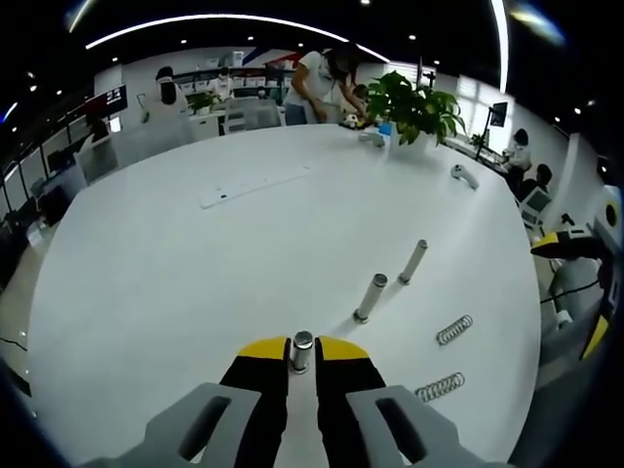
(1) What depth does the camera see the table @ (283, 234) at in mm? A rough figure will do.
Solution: Roughly 277 millimetres.
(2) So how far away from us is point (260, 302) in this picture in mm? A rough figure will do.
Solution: Estimated at 193 millimetres.
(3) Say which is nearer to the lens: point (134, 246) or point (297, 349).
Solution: Looks like point (297, 349).
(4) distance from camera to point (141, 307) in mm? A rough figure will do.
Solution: It's roughly 166 millimetres from the lens.
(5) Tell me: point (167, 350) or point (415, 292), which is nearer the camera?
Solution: I'd say point (167, 350).
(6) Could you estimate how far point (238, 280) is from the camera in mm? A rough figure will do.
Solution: 212 millimetres.
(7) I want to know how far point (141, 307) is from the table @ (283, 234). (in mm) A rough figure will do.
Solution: About 204 millimetres, straight-line.
